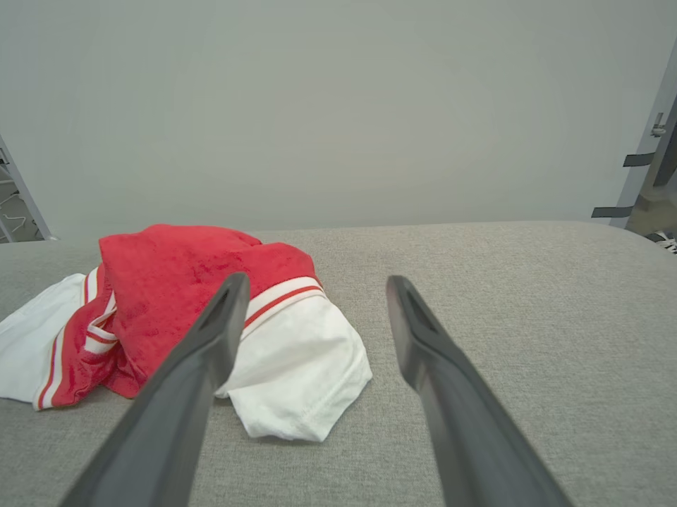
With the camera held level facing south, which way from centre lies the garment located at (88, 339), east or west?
east

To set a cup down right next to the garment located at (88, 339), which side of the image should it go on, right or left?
left

